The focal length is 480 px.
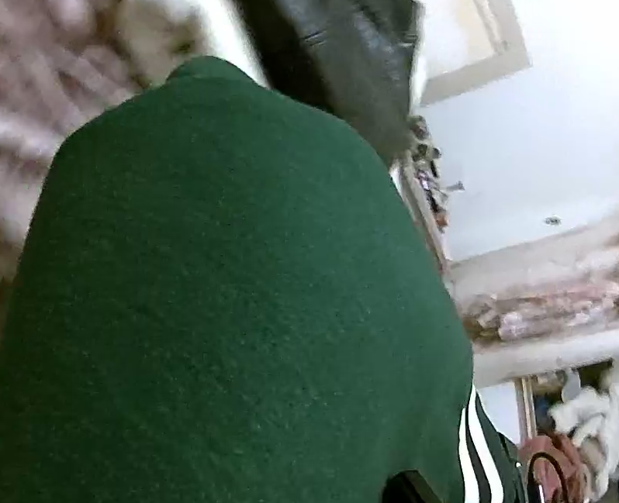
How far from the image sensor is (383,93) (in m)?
0.396

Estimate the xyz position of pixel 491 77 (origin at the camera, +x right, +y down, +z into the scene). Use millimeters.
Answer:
(606, -580, 1402)

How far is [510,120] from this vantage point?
151.7cm

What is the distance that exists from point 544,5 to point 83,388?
5.349 feet

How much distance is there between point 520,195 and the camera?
173.7cm

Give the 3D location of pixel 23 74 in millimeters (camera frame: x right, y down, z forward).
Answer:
(-136, -97, 196)

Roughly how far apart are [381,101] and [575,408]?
1476 millimetres

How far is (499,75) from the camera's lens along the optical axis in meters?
1.394

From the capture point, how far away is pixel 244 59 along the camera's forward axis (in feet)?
0.962

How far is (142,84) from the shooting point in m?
0.300

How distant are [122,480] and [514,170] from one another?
5.995 ft

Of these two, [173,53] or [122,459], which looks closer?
[122,459]

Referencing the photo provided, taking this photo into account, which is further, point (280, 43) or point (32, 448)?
point (280, 43)

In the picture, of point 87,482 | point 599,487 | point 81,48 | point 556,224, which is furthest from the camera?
point 556,224

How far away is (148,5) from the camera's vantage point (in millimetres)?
261

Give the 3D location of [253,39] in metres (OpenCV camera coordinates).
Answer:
(-0.032, -0.146, 0.301)

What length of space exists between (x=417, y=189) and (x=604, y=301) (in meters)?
0.724

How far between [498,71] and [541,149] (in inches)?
14.46

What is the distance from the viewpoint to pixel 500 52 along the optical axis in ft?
4.389

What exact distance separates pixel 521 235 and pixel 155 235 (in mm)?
1945

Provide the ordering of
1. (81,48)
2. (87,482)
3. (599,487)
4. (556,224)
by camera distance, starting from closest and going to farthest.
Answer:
(87,482) → (81,48) → (599,487) → (556,224)

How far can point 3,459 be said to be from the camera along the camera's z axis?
6.1cm

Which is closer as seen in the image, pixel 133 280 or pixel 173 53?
pixel 133 280
